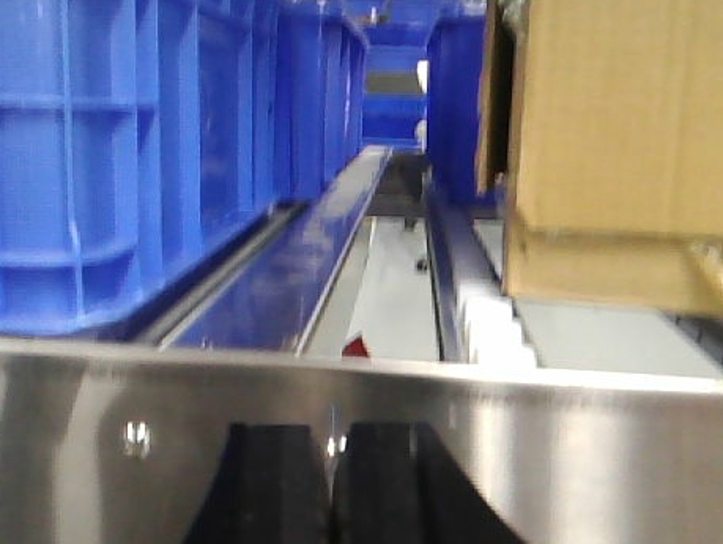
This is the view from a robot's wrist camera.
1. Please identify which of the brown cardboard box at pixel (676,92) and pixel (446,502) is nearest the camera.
pixel (446,502)
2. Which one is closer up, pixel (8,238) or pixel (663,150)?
pixel (8,238)
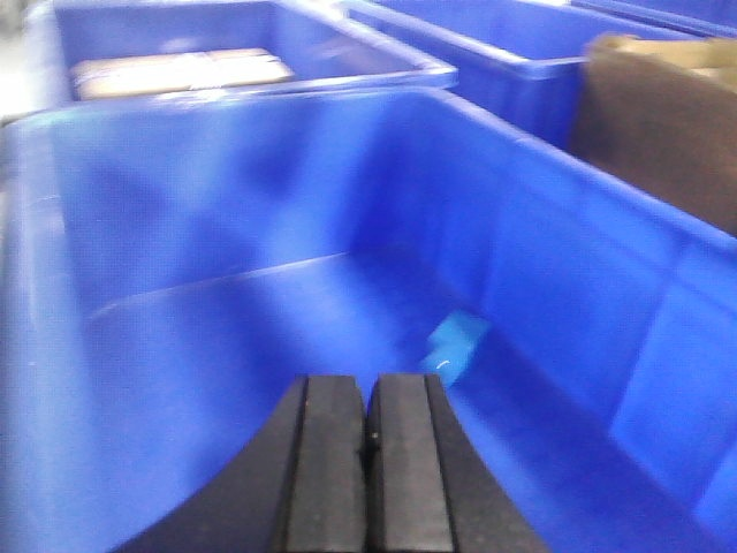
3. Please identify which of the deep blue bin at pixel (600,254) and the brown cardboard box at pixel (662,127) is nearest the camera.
deep blue bin
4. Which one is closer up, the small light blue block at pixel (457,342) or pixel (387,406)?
pixel (387,406)
